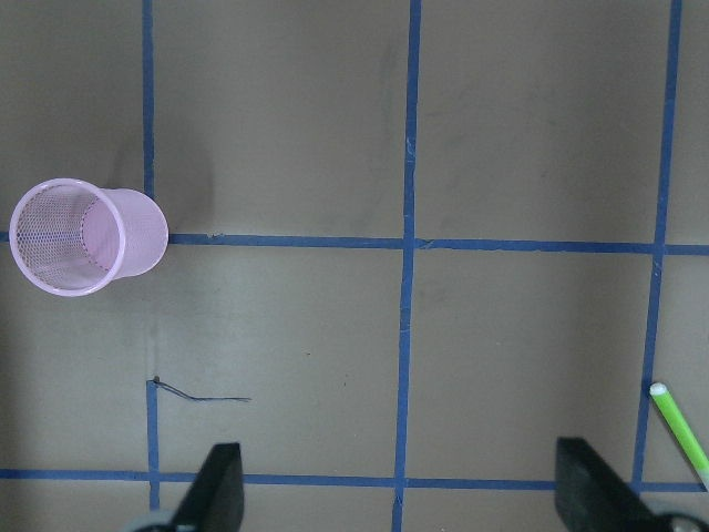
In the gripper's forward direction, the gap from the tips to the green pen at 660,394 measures 33 cm.
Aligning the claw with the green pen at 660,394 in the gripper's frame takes 28 cm to the right and 10 cm down.
